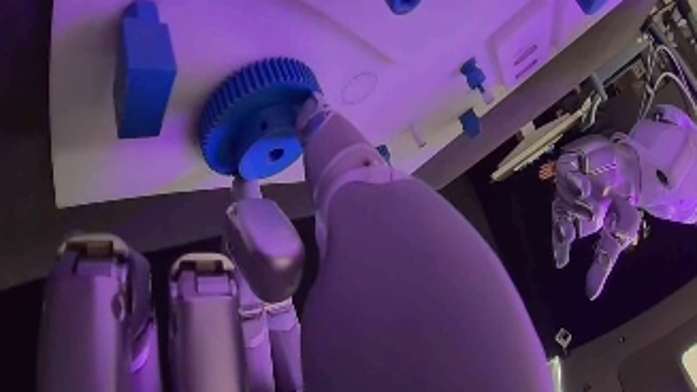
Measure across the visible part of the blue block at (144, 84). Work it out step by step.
Physical size ≈ 3.1 cm
Edge pixels: (144, 1), (144, 137)
Size in the image = 137 - 1 = 136 px
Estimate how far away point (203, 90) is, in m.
0.102
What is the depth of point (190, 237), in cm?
23.2
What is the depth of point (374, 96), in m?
0.168
